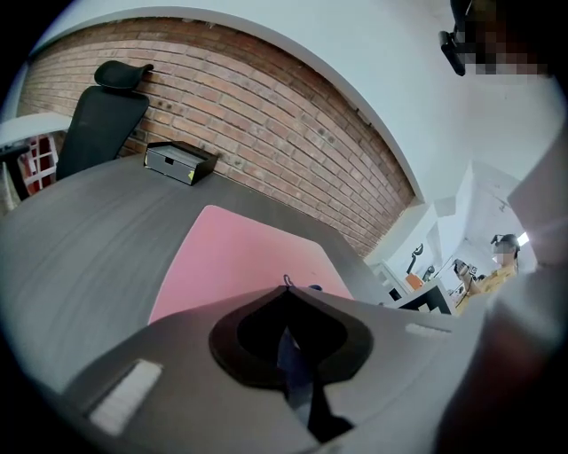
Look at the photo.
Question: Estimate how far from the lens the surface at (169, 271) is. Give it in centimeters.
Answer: 15.8 cm

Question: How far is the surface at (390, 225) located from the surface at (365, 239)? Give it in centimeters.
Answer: 31.8 cm

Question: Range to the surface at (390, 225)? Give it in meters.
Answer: 1.122 m

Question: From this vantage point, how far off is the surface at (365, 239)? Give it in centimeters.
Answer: 112.6 cm

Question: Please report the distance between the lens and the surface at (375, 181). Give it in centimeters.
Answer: 83.0 cm

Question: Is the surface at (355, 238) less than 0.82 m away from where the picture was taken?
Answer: no

